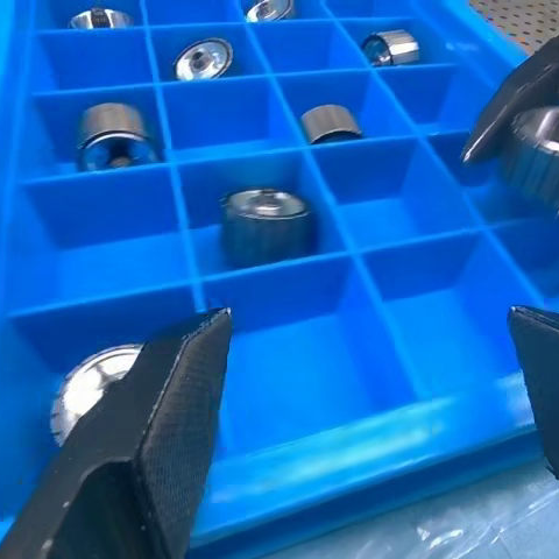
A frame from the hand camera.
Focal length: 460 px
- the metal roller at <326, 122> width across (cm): 2.4
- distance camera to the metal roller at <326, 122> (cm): 21.2
